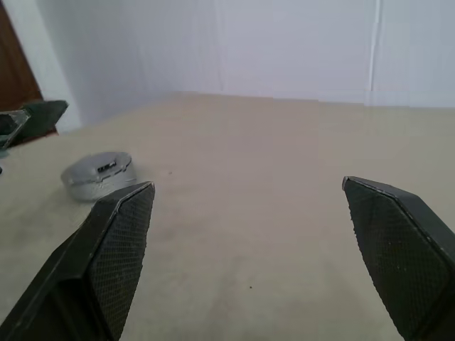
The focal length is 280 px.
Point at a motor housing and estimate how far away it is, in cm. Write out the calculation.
Pixel: (97, 175)
Edges: (66, 189), (131, 160)
Size in the image = √((131 − 66)² + (189 − 160)²) = 71 px
Physical size ≈ 9.0 cm
Distance from the camera = focal length × physical size / size in the image = 280 × 9.0 / 71 = 35.5 cm
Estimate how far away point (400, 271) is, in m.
0.07
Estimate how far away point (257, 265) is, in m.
0.23
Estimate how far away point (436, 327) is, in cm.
6.0
